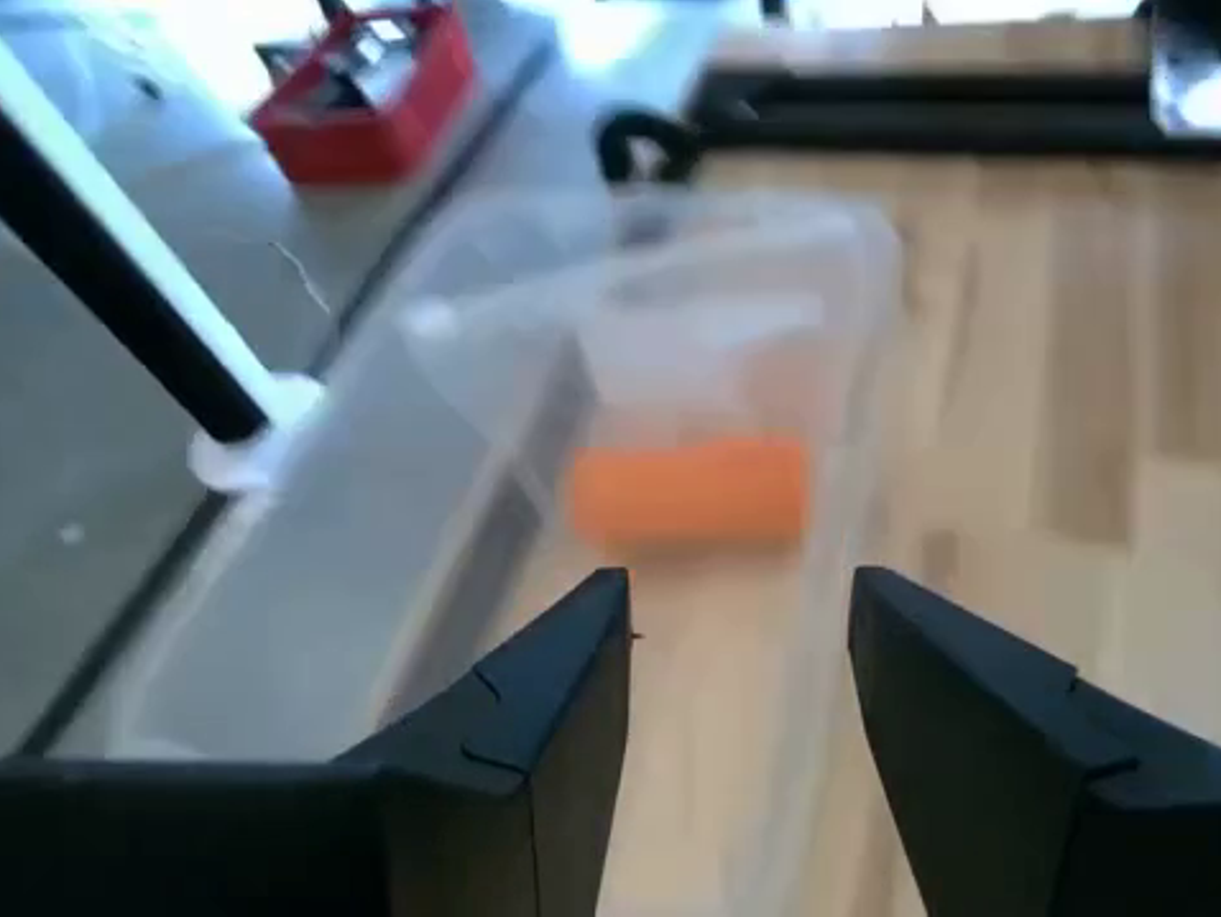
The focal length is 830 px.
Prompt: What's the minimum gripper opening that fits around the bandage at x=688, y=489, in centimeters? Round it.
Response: Approximately 5 cm

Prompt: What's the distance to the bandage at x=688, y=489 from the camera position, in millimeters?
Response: Approximately 386 mm

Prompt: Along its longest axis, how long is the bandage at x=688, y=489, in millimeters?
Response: Approximately 113 mm

